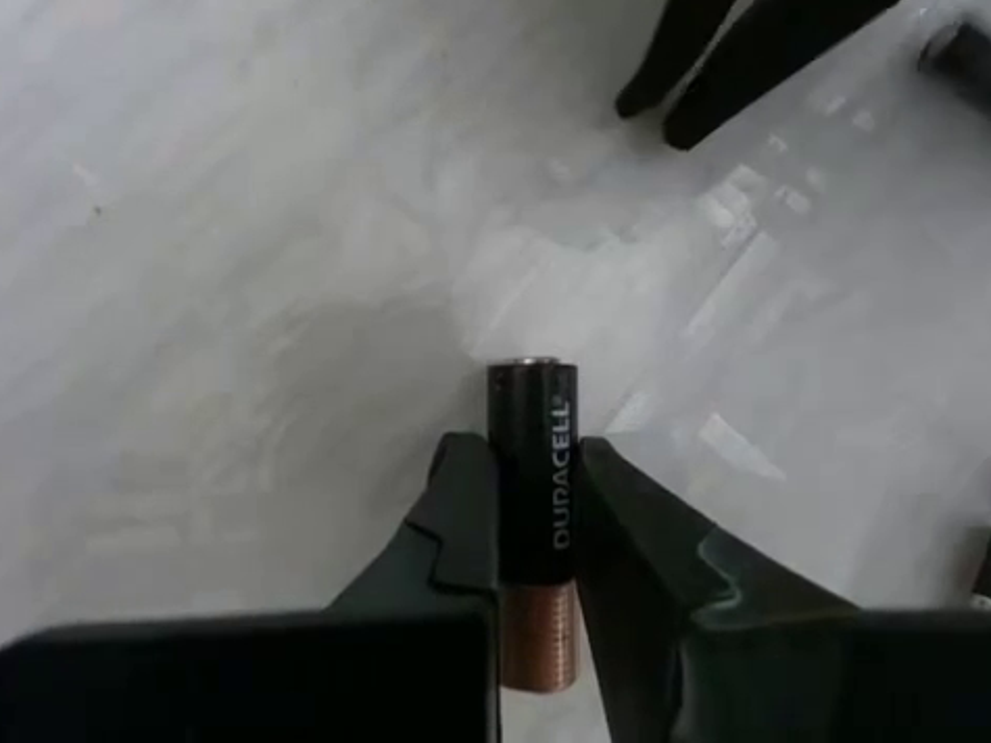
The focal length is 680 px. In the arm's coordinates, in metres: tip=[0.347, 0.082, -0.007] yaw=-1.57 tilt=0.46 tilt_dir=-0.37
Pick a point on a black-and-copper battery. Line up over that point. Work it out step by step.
Black-and-copper battery: pixel (530, 385)
Spot straight below the gripper: (551, 484)
Gap right in the picture: about -0.006 m
Gap up in the picture: about 0.015 m
Picture right, in the arm's axes = (cos(yaw), sin(yaw)) = (cos(-1.57), sin(-1.57)) = (0.001, -1.000)
Picture up, in the arm's axes = (-sin(yaw), cos(yaw)) = (1.000, 0.001)
Move = gap right * picture right + gap up * picture up = -0.006 * (0.001, -1.000) + 0.015 * (1.000, 0.001) = (0.015, 0.006) m
New position = tip + move = (0.347, 0.082) + (0.015, 0.006) = (0.362, 0.088) m
Distance to move = sqrt(0.015^2 + 0.006^2) = 0.016 m
Lined up before the move (within 0.02 m)? 0.016 < 0.02, so yes
